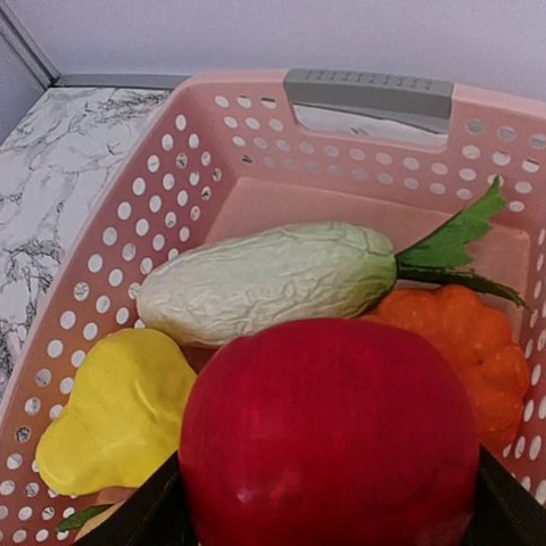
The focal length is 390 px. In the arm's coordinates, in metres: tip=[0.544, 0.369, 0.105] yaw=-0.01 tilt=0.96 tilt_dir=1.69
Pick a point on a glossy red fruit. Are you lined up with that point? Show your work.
Glossy red fruit: pixel (329, 435)
Going straight down, the gripper lands at: (325, 466)
Error right in the image ≈ 0.008 m
Error up in the image ≈ 0.006 m
Image right, in the arm's axes = (cos(yaw), sin(yaw)) = (cos(-0.01), sin(-0.01)) = (1.000, -0.010)
Image up, in the arm's axes = (-sin(yaw), cos(yaw)) = (0.010, 1.000)
Move = error right × image right + error up × image up = 0.008 × (1.000, -0.010) + 0.006 × (0.010, 1.000) = (0.008, 0.006) m
Goal = tip + move = (0.544, 0.369) + (0.008, 0.006) = (0.552, 0.375) m
Length of the move = √(0.008² + 0.006²) = 0.010 m
Lined up (within 0.02 m)? 0.010 < 0.02, so yes
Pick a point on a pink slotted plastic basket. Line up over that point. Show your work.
Pink slotted plastic basket: pixel (225, 165)
Going straight down, the gripper lands at: (325, 466)
Error right in the image ≈ -0.073 m
Error up in the image ≈ 0.174 m
Image right, in the arm's axes = (cos(yaw), sin(yaw)) = (cos(-0.01), sin(-0.01)) = (1.000, -0.010)
Image up, in the arm's axes = (-sin(yaw), cos(yaw)) = (0.010, 1.000)
Move = error right × image right + error up × image up = -0.073 × (1.000, -0.010) + 0.174 × (0.010, 1.000) = (-0.071, 0.175) m
Goal = tip + move = (0.544, 0.369) + (-0.071, 0.175) = (0.473, 0.544) m
Length of the move = √((-0.071)² + 0.175²) = 0.189 m
Lined up to begin with (within 0.02 m)? 0.189 ≥ 0.02, so no
